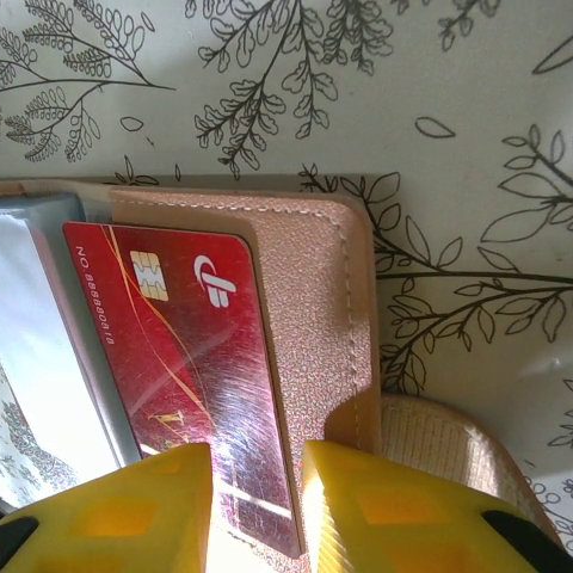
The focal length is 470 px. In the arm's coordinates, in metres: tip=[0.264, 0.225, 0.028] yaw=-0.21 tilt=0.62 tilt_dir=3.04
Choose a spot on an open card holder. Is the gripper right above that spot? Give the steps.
Open card holder: pixel (326, 299)
Spot straight below the gripper: (277, 439)
Offset right in the image ≈ 0.008 m
Offset up in the image ≈ 0.036 m
Image right, in the arm's axes = (cos(yaw), sin(yaw)) = (cos(-0.21), sin(-0.21)) = (0.978, -0.208)
Image up, in the arm's axes = (-sin(yaw), cos(yaw)) = (0.208, 0.978)
Move = offset right × image right + offset up × image up = 0.008 × (0.978, -0.208) + 0.036 × (0.208, 0.978) = (0.015, 0.034) m
Goal = tip + move = (0.264, 0.225) + (0.015, 0.034) = (0.279, 0.259) m
Length of the move = √(0.015² + 0.034²) = 0.037 m
Lined up (within 0.02 m)? 0.037 ≥ 0.02, so no
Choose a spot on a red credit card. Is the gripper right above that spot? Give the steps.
Red credit card: pixel (189, 346)
Spot straight below the gripper: (277, 439)
Offset right in the image ≈ -0.023 m
Offset up in the image ≈ 0.015 m
Image right, in the arm's axes = (cos(yaw), sin(yaw)) = (cos(-0.21), sin(-0.21)) = (0.978, -0.208)
Image up, in the arm's axes = (-sin(yaw), cos(yaw)) = (0.208, 0.978)
Move = offset right × image right + offset up × image up = -0.023 × (0.978, -0.208) + 0.015 × (0.208, 0.978) = (-0.019, 0.019) m
Goal = tip + move = (0.264, 0.225) + (-0.019, 0.019) = (0.245, 0.244) m
Length of the move = √((-0.019)² + 0.019²) = 0.027 m
Lined up (within 0.02 m)? 0.027 ≥ 0.02, so no
